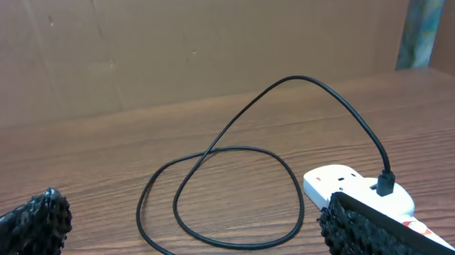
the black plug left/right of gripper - Right
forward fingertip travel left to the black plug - 12 centimeters
